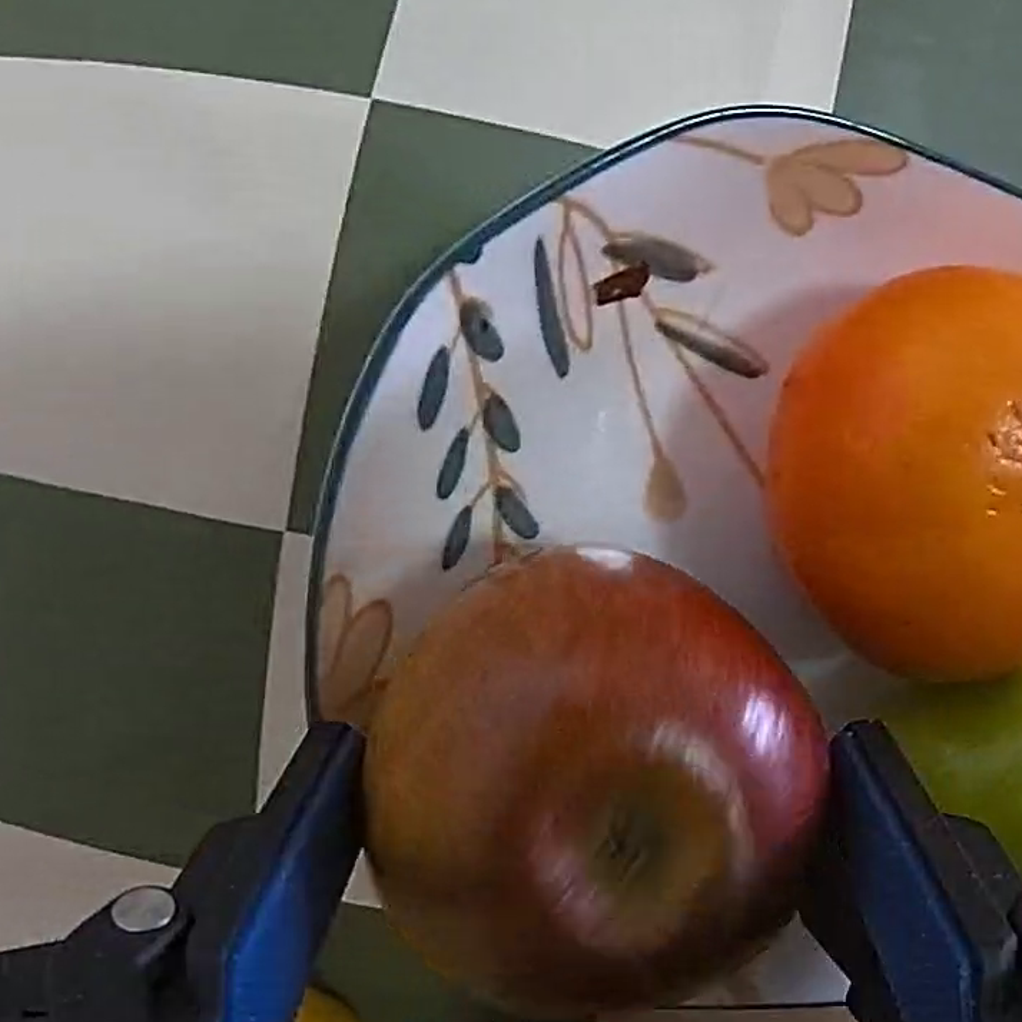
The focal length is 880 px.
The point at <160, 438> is 0.000m above the table.
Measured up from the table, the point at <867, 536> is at 0.048m.
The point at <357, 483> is 0.028m above the table.
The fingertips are 0.030m off the table.
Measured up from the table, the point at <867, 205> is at 0.021m.
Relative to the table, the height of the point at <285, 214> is 0.000m.
